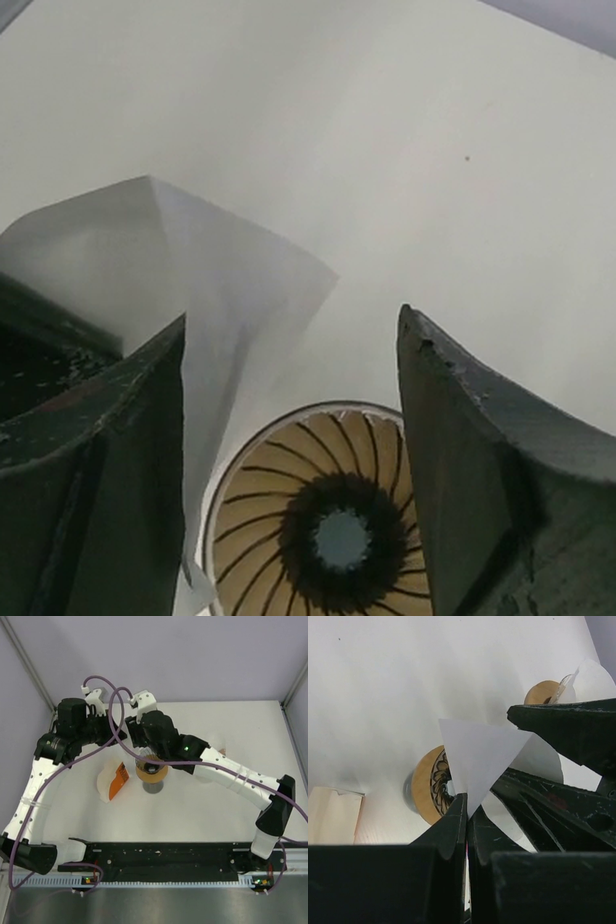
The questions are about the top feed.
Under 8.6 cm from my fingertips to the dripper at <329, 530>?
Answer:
no
